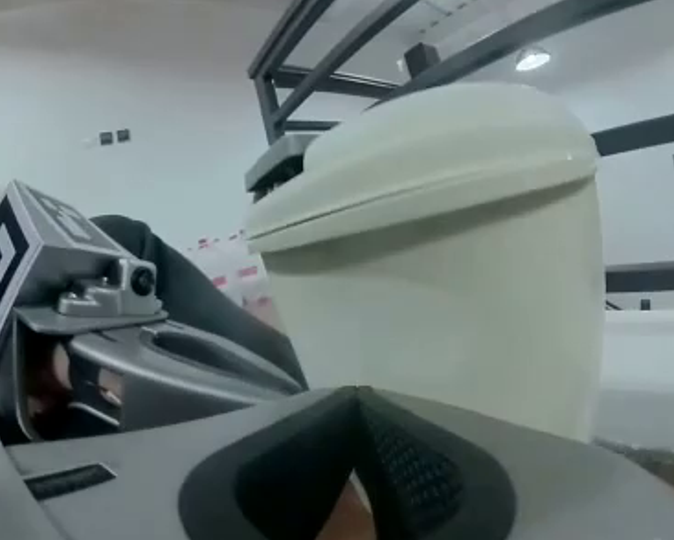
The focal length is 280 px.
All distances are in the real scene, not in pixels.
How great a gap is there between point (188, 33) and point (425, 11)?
11.879 ft

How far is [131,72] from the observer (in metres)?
1.794

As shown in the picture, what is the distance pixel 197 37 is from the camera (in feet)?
6.703

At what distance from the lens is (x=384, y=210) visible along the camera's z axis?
0.283ft

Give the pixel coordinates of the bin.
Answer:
(452, 272)

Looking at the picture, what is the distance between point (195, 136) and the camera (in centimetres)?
214.3

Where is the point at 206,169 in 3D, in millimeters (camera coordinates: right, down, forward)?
(-1132, -841, 2202)

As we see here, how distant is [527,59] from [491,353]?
5713mm

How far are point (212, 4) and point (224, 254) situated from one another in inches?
103.68

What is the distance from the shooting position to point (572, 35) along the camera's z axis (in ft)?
9.196

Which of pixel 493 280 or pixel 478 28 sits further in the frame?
pixel 478 28

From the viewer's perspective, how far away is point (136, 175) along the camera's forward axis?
6.317 ft

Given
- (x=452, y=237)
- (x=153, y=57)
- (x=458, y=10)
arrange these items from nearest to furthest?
(x=452, y=237), (x=153, y=57), (x=458, y=10)

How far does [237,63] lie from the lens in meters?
2.275

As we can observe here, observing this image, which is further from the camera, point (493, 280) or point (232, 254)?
point (232, 254)

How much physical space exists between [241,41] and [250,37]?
12.6 centimetres

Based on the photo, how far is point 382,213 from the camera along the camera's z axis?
0.087m

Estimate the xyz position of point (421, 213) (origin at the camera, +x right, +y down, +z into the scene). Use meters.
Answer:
(0.027, -0.018, 0.084)
